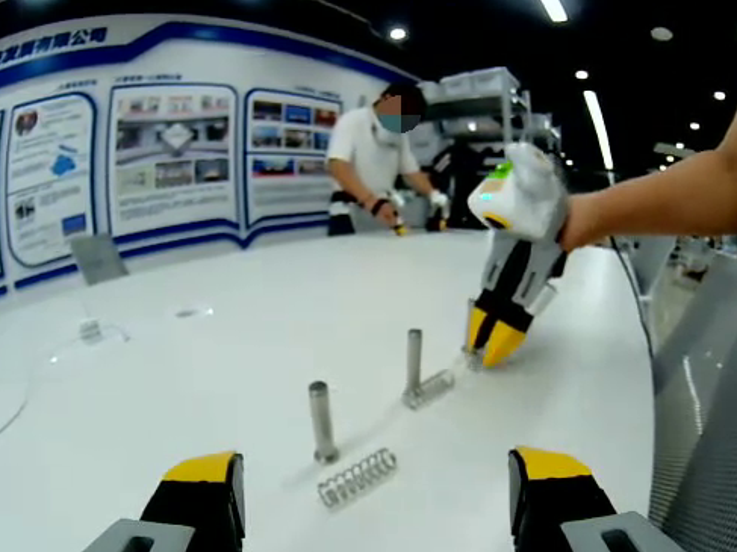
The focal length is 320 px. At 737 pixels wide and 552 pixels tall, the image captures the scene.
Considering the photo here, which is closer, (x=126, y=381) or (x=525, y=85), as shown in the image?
(x=126, y=381)

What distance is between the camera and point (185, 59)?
1593mm

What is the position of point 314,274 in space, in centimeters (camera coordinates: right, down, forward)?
(-12.0, -0.4, 70.3)

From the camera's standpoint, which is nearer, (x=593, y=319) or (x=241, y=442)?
(x=241, y=442)

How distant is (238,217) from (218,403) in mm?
2167

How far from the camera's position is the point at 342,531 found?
5.09 inches

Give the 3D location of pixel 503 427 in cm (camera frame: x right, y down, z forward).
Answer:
(10.3, 11.3, 20.9)

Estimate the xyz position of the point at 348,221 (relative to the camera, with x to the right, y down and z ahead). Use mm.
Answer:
(-96, -268, 1560)

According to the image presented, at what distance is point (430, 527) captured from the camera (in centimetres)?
13.0

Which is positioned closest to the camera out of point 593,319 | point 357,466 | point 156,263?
point 357,466

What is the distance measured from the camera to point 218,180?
6.607 feet

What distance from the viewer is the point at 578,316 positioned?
42.1cm

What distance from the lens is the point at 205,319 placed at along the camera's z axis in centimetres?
44.1

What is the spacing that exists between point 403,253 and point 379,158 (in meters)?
0.683

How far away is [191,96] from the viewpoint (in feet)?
5.609

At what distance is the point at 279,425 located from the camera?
0.219 m

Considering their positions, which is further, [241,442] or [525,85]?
[525,85]

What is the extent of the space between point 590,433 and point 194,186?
90.75 inches

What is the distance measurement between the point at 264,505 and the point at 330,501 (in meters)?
0.041

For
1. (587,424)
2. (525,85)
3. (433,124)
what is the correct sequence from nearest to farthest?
(587,424)
(433,124)
(525,85)

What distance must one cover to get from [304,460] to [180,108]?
2324mm

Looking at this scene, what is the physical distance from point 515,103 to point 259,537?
284.3 cm

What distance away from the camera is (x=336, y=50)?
2426 millimetres
